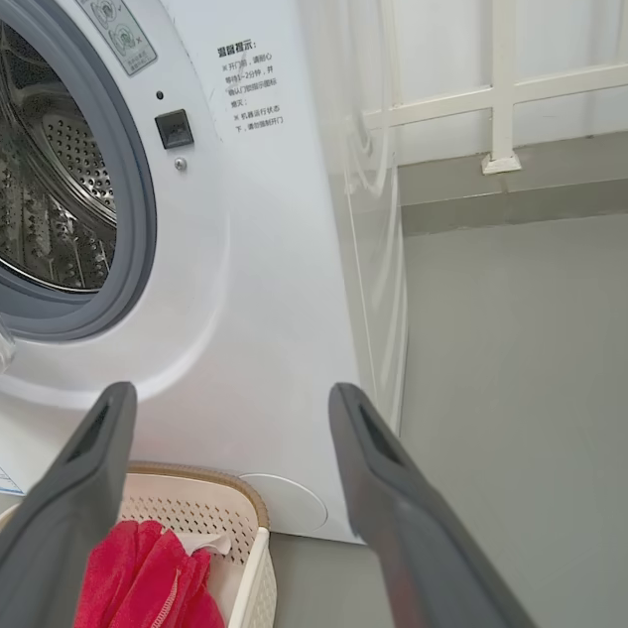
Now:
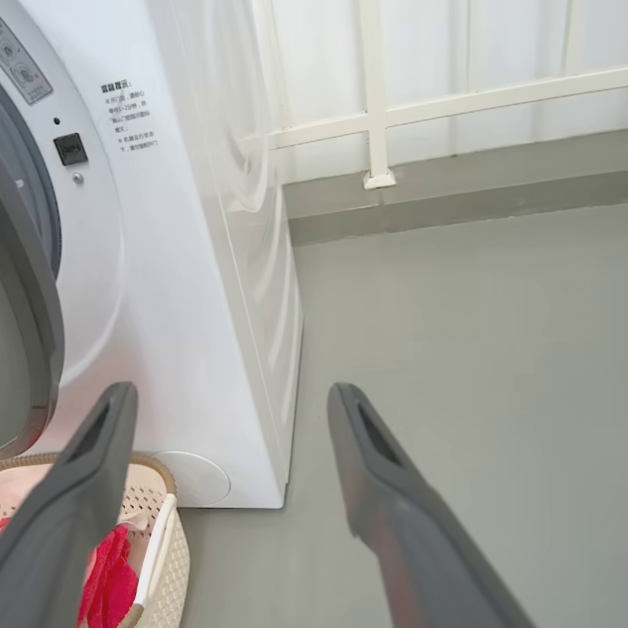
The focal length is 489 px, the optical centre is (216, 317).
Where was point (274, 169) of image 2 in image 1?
[391, 148]
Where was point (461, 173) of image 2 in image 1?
[599, 157]
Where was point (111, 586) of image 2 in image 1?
[190, 618]
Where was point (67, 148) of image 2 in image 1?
[171, 128]
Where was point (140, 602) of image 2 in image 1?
out of view
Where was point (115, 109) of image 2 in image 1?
[233, 78]
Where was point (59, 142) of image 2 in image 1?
[160, 121]
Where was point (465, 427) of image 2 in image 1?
[613, 466]
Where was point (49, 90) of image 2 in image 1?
[153, 57]
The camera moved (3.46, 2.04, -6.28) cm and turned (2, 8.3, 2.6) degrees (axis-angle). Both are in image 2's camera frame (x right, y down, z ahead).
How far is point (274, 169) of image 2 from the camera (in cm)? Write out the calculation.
Match in image 1: (391, 148)
Lens distortion: small
With the camera's turn undone = (391, 148) rotated by (-2, -8.3, -2.6) degrees = (306, 167)
Disparity in x = 306 - 274 = 32 px
Pixels from centre = 306 - 216 = 90 px
Depth = (focal length · move right - pixels from centre · move ahead) / disparity = (489 · 3.46 - 90 · (-6.28)) / 32 = (1691.94 - (-565.2)) / 32 = 2257.14 / 32 = 70.5 cm
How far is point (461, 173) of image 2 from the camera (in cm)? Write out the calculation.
Match in image 1: (599, 157)
Lens distortion: too large to triangulate
Depth ≈ 112.5 cm
